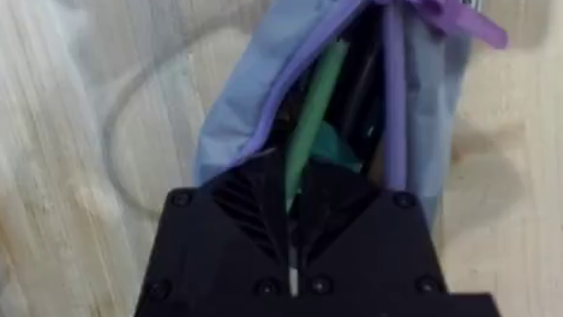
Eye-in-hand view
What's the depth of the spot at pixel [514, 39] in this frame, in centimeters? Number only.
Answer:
23.0
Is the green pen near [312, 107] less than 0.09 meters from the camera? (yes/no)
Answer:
No
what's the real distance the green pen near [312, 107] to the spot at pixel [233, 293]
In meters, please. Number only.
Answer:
0.095
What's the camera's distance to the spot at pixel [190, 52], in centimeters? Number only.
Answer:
25.1
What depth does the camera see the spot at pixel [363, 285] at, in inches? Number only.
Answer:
4.8
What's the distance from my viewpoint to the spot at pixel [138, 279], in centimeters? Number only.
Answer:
30.9
